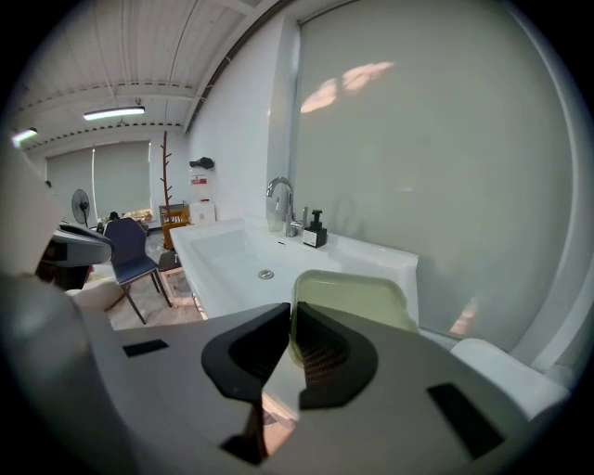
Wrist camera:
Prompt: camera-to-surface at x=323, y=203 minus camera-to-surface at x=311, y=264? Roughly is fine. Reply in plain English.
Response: In this image, the surface at x=323, y=203 is behind the surface at x=311, y=264 by roughly 21 cm.

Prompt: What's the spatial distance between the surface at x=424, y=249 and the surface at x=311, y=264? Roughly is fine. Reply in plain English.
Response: The surface at x=311, y=264 lies at a distance from the surface at x=424, y=249 of about 48 cm.

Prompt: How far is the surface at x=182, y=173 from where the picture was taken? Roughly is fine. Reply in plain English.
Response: The surface at x=182, y=173 is at a depth of 291 cm.

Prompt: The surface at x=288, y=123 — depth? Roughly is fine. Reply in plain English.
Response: The depth of the surface at x=288, y=123 is 76 cm.

